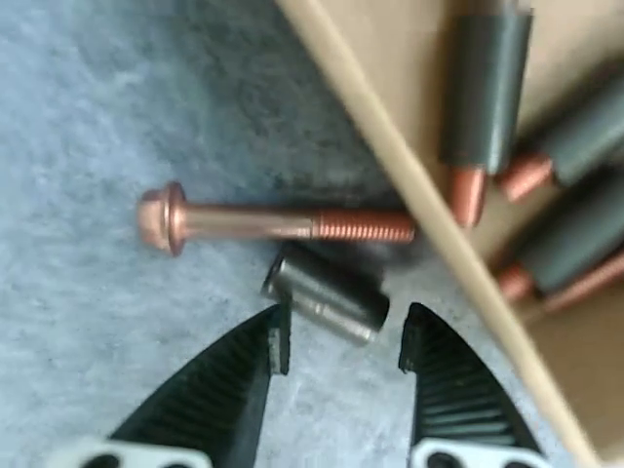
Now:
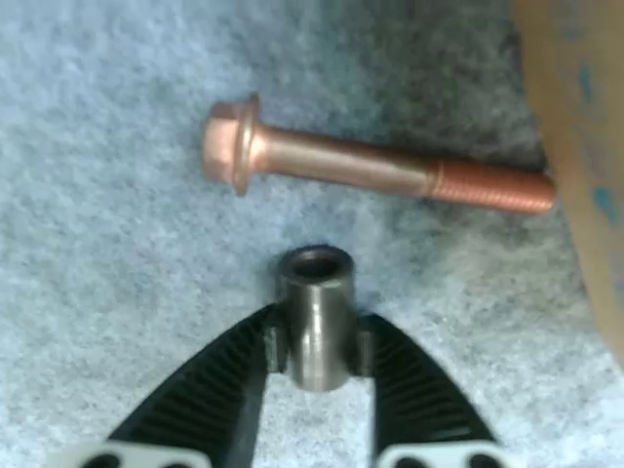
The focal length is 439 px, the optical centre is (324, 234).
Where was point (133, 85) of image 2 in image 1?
[87, 186]
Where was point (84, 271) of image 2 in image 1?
[65, 338]
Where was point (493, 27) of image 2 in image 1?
[338, 112]
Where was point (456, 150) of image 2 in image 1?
[336, 202]
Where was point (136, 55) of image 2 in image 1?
[87, 165]
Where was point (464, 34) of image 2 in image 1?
[318, 119]
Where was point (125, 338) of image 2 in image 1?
[104, 394]
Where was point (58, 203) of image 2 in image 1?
[40, 284]
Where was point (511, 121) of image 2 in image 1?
[371, 175]
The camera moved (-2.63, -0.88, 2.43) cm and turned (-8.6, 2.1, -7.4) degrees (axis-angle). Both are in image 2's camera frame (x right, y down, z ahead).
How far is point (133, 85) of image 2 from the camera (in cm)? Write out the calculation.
Same point in image 1: (87, 186)
Lens distortion: small
Corrected for the turn = (87, 186) rotated by (8.6, -2.1, 7.4) degrees = (70, 83)
Parallax in x = 70 - 133 = -63 px
Pixels from centre = 70 - 324 = -254 px
Depth = (focal length · move right - pixels from centre · move ahead) / parallax = (439 · (-2.63) - (-254) · 2.43) / (-63) = (-1154.57 - (-617.22)) / (-63) = -537.35 / (-63) = 8.5 cm
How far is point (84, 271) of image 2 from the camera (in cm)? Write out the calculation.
Same point in image 1: (65, 338)
Lens distortion: small
Corrected for the turn = (65, 338) rotated by (8.6, -2.1, 7.4) degrees = (41, 237)
Parallax in x = 41 - 84 = -43 px
Pixels from centre = 41 - 324 = -283 px
Depth = (focal length · move right - pixels from centre · move ahead) / parallax = (439 · (-2.63) - (-283) · 2.43) / (-43) = (-1154.57 - (-687.69)) / (-43) = -466.88 / (-43) = 10.9 cm
